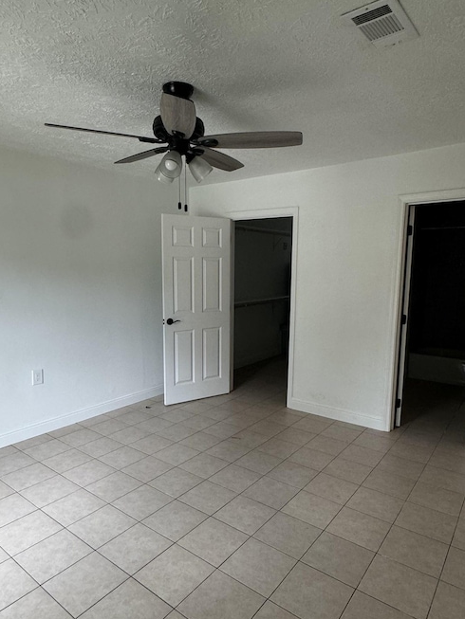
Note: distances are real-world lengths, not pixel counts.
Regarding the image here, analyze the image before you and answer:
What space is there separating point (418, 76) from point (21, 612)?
319 cm

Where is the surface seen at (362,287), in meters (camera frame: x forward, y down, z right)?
(3.66, -0.20, 1.21)

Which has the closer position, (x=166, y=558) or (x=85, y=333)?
(x=166, y=558)

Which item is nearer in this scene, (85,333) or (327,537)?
(327,537)

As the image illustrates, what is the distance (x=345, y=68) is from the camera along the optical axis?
6.43 ft

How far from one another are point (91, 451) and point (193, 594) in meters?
1.75

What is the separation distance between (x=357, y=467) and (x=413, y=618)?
1.31 m

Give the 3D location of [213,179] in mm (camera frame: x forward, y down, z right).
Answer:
(4322, -1416, -204)

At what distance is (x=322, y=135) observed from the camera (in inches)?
114

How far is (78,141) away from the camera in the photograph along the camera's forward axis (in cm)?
311

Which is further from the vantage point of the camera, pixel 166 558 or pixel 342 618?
pixel 166 558

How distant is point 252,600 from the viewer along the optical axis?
5.72 ft

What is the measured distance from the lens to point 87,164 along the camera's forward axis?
3760 millimetres

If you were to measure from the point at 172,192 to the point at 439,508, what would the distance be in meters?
4.01

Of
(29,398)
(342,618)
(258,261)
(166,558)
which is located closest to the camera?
(342,618)

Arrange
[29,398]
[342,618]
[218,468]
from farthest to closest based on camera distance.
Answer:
[29,398] → [218,468] → [342,618]

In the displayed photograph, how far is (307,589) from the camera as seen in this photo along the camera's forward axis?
1807 millimetres

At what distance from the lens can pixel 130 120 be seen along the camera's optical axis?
2683 millimetres

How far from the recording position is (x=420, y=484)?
2.71 metres

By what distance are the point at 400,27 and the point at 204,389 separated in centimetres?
367

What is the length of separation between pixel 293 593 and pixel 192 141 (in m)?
2.35

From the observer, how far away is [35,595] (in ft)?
5.82

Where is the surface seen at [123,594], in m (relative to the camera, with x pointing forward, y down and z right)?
(1.78, 1.34, -0.51)
